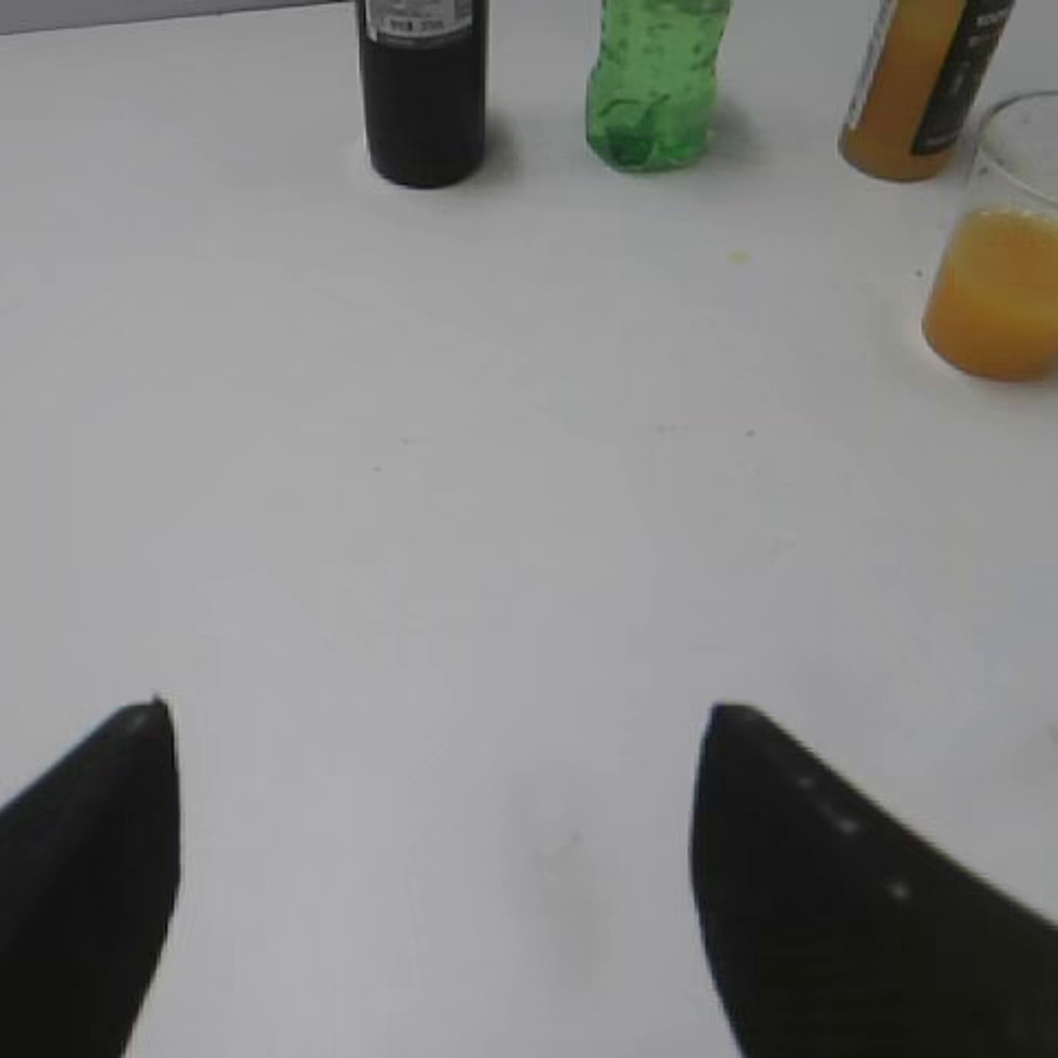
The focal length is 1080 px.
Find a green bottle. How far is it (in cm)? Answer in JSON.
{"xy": [655, 76], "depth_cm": 49.2}
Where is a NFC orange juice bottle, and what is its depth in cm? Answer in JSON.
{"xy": [933, 45], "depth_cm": 46.8}
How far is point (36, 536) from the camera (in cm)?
40.4
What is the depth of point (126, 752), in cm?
10.4
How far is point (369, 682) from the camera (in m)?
0.36
